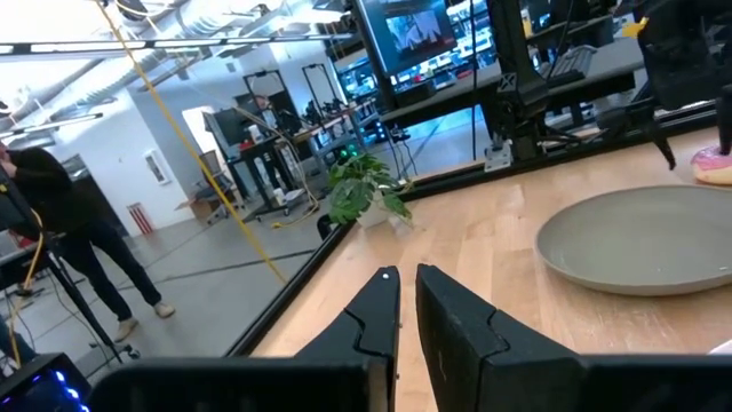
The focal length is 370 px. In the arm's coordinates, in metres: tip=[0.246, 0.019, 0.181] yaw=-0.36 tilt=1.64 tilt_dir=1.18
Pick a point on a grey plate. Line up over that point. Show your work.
Grey plate: pixel (641, 246)
Going straight down, the gripper lands: below the image
Offset right in the image ~ 0.230 m
Offset up in the image ~ 0.264 m
Image right, in the arm's axes = (cos(yaw), sin(yaw)) = (cos(-0.36), sin(-0.36)) = (0.936, -0.352)
Image up, in the arm's axes = (-sin(yaw), cos(yaw)) = (0.352, 0.936)
Move = offset right * image right + offset up * image up = 0.230 * (0.936, -0.352) + 0.264 * (0.352, 0.936) = (0.308, 0.166) m
Target = tip + move = (0.246, 0.019) + (0.308, 0.166) = (0.554, 0.185) m
Distance to move = sqrt(0.308**2 + 0.166**2) = 0.350 m
Lined up already (within 0.02 m)? 0.350 >= 0.02, so no
